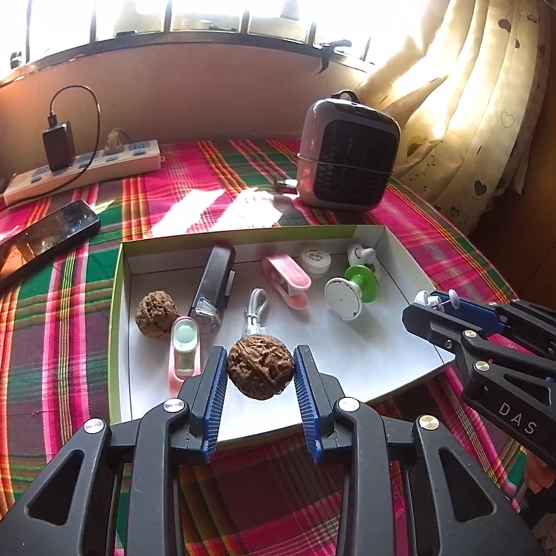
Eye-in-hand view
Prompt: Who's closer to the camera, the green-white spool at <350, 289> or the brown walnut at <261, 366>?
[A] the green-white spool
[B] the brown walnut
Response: B

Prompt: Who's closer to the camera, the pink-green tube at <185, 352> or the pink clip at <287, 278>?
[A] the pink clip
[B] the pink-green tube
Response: B

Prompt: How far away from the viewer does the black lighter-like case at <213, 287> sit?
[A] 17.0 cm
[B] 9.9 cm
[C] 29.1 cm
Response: A

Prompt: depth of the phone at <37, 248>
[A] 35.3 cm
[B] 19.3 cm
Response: B

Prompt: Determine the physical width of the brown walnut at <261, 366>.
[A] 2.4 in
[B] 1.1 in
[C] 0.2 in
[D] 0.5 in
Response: B

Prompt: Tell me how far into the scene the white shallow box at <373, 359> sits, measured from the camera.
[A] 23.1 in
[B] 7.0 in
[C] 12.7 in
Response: B

